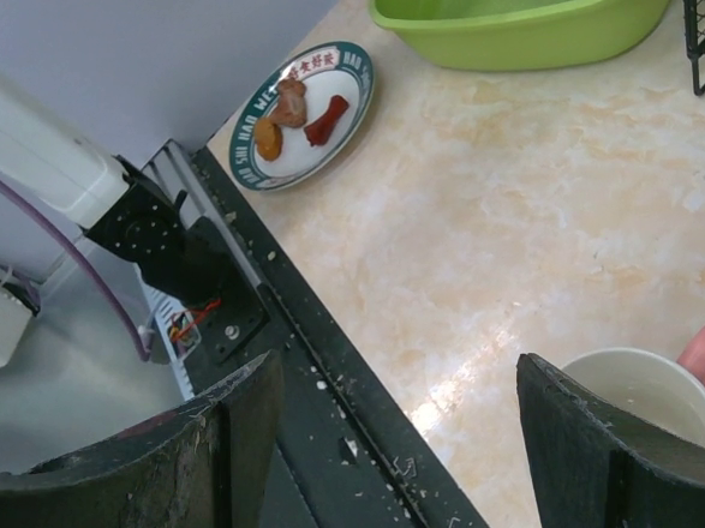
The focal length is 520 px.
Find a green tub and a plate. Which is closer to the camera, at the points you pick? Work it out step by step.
Green tub: pixel (471, 35), depth: about 43.2 cm
Plate: pixel (333, 69), depth: about 59.8 cm
Depths: 43.2 < 59.8
Answer: green tub
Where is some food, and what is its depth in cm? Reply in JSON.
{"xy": [318, 129], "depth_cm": 54.3}
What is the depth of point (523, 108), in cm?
44.9
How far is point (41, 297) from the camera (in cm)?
72.9
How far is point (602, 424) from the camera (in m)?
0.093
